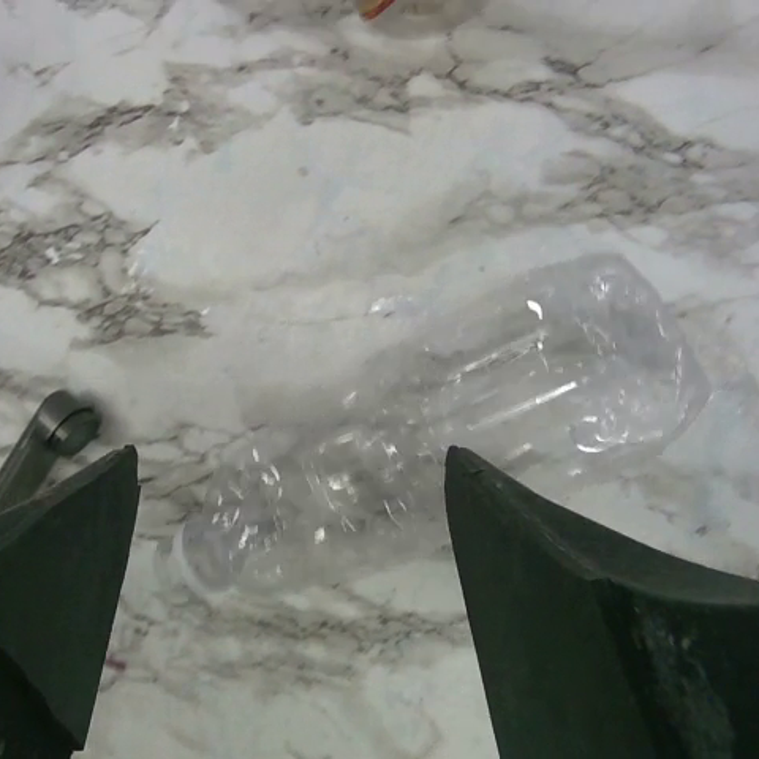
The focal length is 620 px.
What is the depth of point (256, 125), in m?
0.269
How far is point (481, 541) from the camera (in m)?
0.116
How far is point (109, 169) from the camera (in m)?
0.290
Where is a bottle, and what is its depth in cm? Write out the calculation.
Location: (566, 378)
Endpoints: (170, 546), (676, 327)
Size in pixels = sqrt((676 - 170)^2 + (546 - 327)^2) = 551 px
Physical size: about 23.4 cm
Distance from the camera = focal length * physical size / size in pixels = 620 * 23.4 / 551 = 26.3 cm
